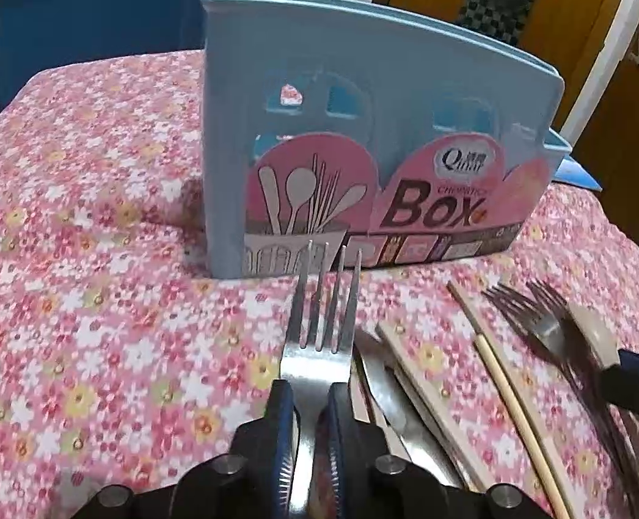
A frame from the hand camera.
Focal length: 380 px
the tablecloth near (x=41, y=319) camera depth: 4.9 inches.
measured depth of the box near (x=365, y=166): 5.3 inches.
est. distance the spot at pixel (x=533, y=109) to the spot at pixel (x=365, y=166): 3.1 inches.
the spot at pixel (x=365, y=166) vs the spot at pixel (x=418, y=312) farther: The spot at pixel (x=418, y=312).
depth reading for the spot at pixel (x=533, y=109): 5.2 inches.
